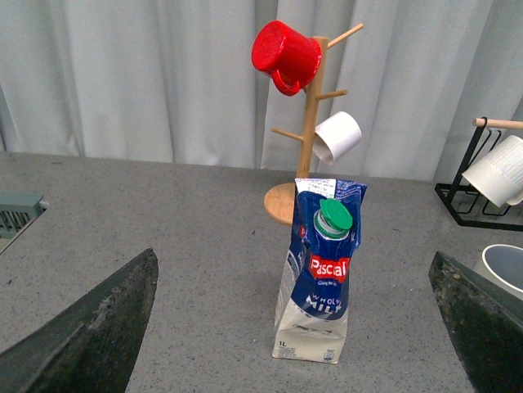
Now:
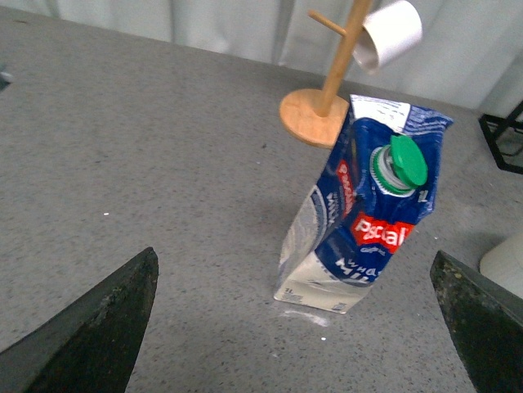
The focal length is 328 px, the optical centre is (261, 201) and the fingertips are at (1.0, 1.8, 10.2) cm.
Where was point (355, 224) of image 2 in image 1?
[310, 264]
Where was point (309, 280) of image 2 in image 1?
[293, 325]
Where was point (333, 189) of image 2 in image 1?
[300, 249]
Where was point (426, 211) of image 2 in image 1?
[355, 246]
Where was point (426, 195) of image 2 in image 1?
[354, 235]
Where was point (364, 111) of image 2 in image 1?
[304, 187]
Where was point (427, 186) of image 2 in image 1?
[353, 229]
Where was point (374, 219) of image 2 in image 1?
[322, 258]
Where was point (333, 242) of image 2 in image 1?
[300, 285]
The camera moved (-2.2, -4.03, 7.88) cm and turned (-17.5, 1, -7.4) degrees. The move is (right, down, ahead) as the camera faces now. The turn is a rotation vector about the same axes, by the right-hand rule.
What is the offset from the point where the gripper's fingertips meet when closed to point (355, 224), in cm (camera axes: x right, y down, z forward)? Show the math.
Match in image 1: (310, 264)
Lens distortion: small
Without the rotation = (310, 264) rotated by (17.5, -1, 7.4) degrees = (302, 168)
Shift in y = 168 - 224 = -56 px
Pixels from centre = 168 - 201 = -33 px
Depth = (focal length · move down - pixels from centre · move ahead) / shift = (328 · (-4.03) - (-33) · 7.88) / (-56) = (-1321.84 - (-260.04)) / (-56) = -1061.8 / (-56) = 19.0 cm
Right of the camera = (x - centre x) · depth / focal length = (355 - 261) · 19.0 / 328 = 5.4 cm
Down from the camera = (y - centre y) · depth / focal length = (224 - 201) · 19.0 / 328 = 1.3 cm
Offset = (right, down, depth) - fingertips = (5.4, 1.3, 19.0) - (1.0, 1.8, 10.2) = (4.4, -0.5, 8.8) cm
Would the fingertips close on that exact spot? no
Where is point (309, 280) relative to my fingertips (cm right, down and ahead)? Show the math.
Match in image 1: (293, 325)
Lens distortion: small
Without the rotation = (293, 325) rotated by (17.5, -1, 7.4) degrees = (276, 222)
Shift in y = 222 - 280 = -58 px
Pixels from centre = 222 - 201 = 21 px
Depth = (focal length · move down - pixels from centre · move ahead) / shift = (328 · (-4.03) - 21 · 7.88) / (-58) = (-1321.84 - 165.48) / (-58) = -1487.32 / (-58) = 25.6 cm
Right of the camera = (x - centre x) · depth / focal length = (309 - 261) · 25.6 / 328 = 3.7 cm
Down from the camera = (y - centre y) · depth / focal length = (280 - 201) · 25.6 / 328 = 6.2 cm
Offset = (right, down, depth) - fingertips = (3.7, 6.2, 25.6) - (1.0, 1.8, 10.2) = (2.7, 4.4, 15.4) cm
Would the fingertips close on that exact spot? no
